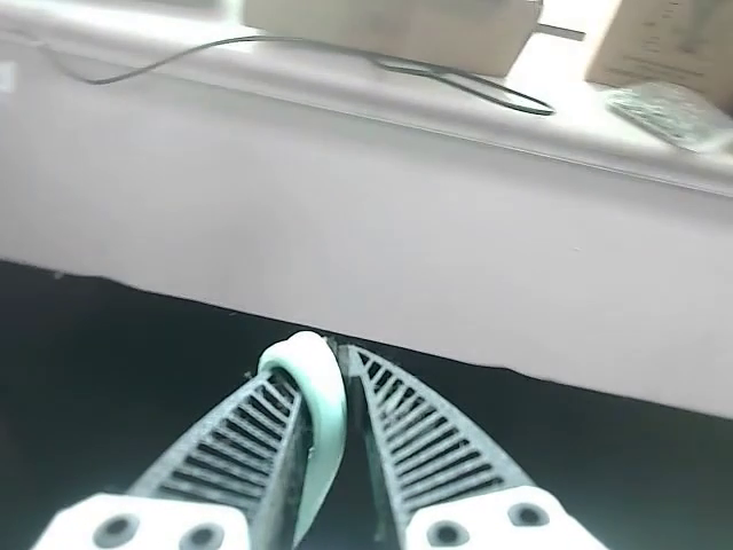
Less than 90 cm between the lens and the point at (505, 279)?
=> yes
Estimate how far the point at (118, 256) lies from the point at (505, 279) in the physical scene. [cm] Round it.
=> 36 cm
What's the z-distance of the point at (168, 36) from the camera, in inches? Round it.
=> 14 in
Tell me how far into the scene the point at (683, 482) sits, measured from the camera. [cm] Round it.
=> 49 cm
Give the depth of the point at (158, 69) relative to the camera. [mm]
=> 348 mm
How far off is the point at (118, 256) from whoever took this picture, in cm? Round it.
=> 50 cm
